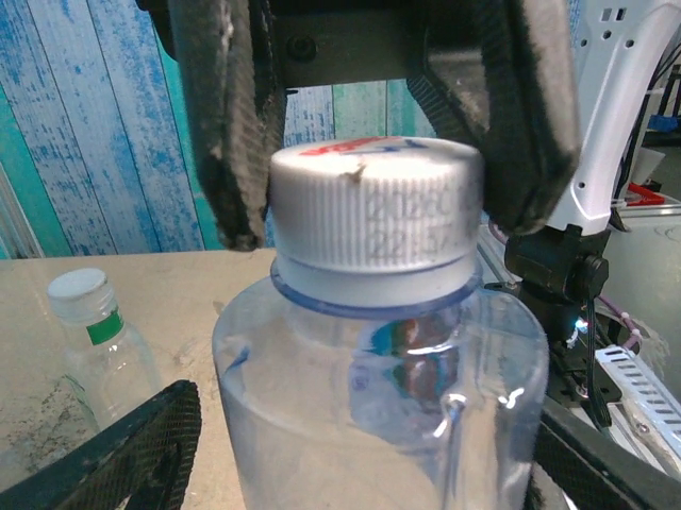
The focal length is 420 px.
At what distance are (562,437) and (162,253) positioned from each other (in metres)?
0.692

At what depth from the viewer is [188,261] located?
64.8 centimetres

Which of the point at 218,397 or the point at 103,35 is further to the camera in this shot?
the point at 103,35

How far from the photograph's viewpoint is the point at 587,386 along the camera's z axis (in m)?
0.389

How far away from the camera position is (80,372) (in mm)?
313

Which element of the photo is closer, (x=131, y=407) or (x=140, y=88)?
(x=131, y=407)

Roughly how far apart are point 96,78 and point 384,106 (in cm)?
42.9

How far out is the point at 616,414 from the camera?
375mm

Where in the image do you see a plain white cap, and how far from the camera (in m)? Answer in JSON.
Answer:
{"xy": [77, 285], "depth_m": 0.297}

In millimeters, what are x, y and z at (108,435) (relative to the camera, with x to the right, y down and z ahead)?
(-39, 30, 68)

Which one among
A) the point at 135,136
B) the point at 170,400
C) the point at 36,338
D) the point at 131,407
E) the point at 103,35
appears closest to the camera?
the point at 170,400

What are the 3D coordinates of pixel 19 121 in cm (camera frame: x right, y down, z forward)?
(-49.8, -20.7, 63.4)

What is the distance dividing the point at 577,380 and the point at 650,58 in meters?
0.286

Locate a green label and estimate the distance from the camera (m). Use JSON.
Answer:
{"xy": [90, 329], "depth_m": 0.303}

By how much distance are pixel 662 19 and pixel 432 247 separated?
0.358m

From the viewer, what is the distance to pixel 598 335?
47.2cm

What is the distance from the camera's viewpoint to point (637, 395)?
0.394 meters

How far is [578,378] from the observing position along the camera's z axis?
0.403 m

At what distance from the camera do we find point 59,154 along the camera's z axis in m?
0.659
